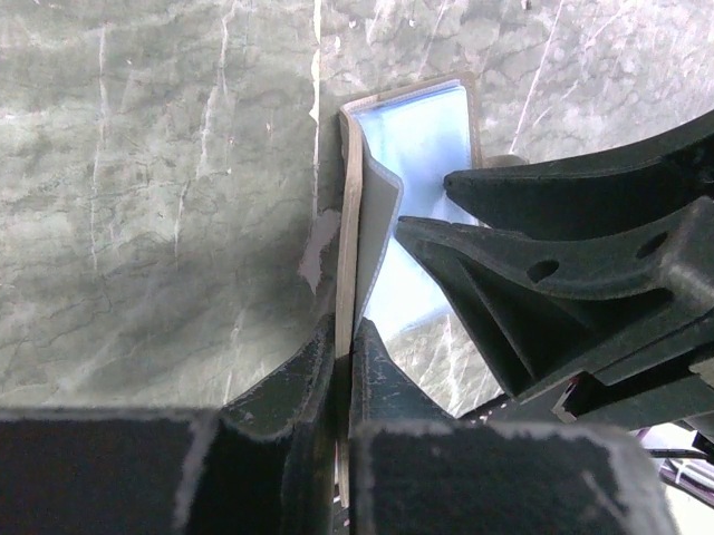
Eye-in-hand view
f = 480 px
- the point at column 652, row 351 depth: 4 inches.
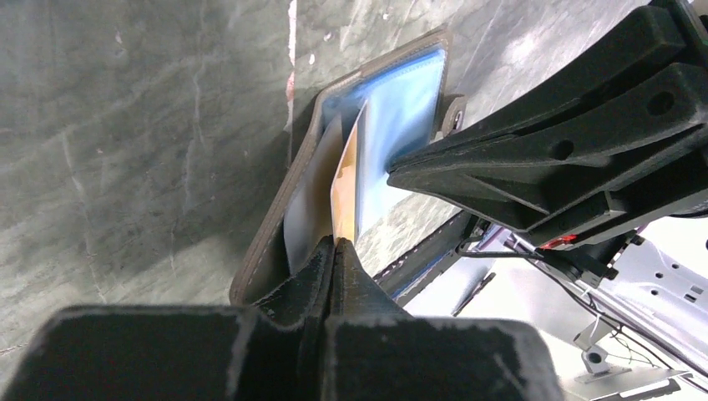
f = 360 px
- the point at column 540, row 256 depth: 17 inches.
